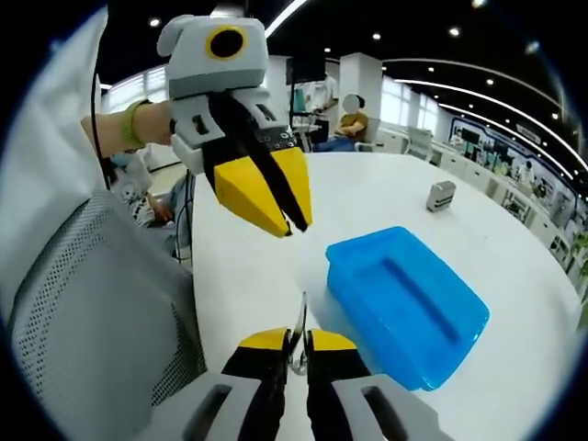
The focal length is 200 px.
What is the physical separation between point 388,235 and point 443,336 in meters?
0.144

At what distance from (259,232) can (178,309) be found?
168 mm

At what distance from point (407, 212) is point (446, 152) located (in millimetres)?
2448

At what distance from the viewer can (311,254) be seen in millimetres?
264

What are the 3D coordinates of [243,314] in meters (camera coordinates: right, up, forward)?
(-0.055, -0.083, 0.185)

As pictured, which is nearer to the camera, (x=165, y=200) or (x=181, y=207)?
(x=181, y=207)

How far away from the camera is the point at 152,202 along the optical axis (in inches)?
29.60

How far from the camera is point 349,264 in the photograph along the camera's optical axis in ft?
0.704

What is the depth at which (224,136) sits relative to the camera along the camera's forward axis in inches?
3.76

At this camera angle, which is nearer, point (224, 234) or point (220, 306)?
point (220, 306)

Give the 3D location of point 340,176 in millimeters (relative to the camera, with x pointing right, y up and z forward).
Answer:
(124, 164, 522)

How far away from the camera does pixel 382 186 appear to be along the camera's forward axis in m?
0.486

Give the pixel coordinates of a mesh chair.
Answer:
(101,303)

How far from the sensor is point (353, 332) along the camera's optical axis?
6.73 inches

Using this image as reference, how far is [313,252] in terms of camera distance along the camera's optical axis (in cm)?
26.7

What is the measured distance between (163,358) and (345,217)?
34.3 cm

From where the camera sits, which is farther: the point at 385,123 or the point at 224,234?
the point at 385,123

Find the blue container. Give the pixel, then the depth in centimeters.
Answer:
(409,303), 19.0 centimeters

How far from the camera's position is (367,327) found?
0.150 m
